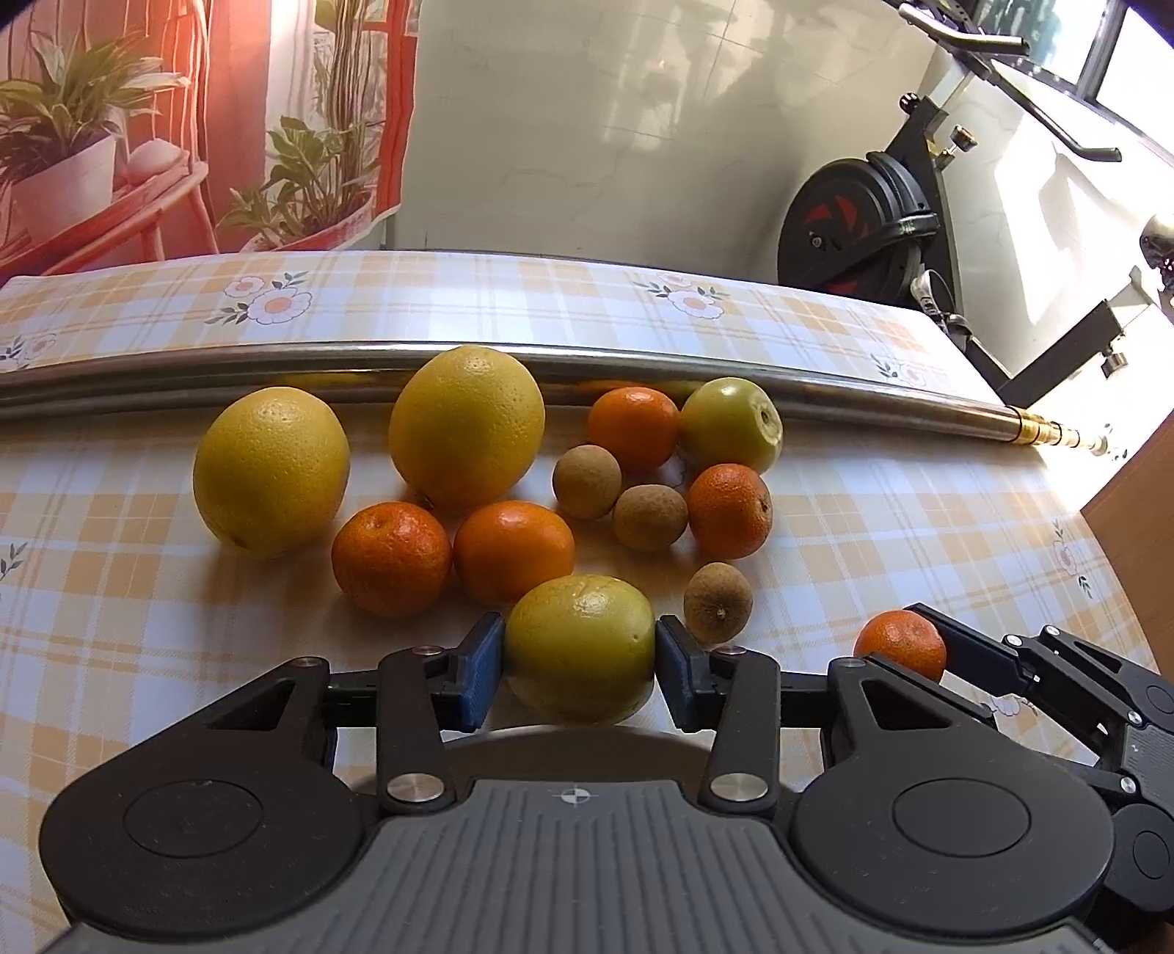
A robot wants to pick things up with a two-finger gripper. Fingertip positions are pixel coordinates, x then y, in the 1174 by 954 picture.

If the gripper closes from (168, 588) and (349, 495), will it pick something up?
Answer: No

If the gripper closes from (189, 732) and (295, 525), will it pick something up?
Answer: No

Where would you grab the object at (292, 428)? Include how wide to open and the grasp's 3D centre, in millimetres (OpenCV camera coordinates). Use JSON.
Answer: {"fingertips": [[189, 530], [360, 443]], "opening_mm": 72, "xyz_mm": [-105, -4, 172]}

